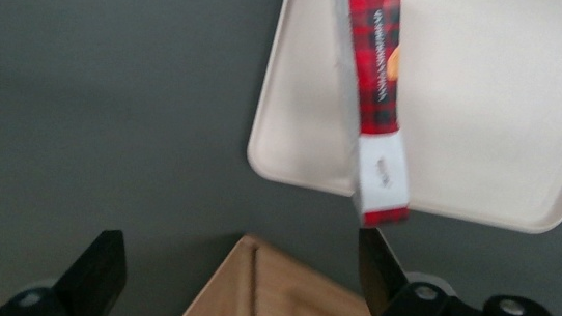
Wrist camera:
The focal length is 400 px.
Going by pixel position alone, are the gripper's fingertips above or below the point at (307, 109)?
Below
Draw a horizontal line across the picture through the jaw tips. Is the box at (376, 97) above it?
Yep
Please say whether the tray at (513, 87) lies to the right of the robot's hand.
Yep
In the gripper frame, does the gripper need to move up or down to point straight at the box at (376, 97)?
up
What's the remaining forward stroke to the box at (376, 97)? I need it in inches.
5.9
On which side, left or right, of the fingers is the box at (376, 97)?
right
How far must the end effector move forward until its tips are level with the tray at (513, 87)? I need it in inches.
10.5
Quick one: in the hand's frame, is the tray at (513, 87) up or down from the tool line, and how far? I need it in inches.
1.0 up
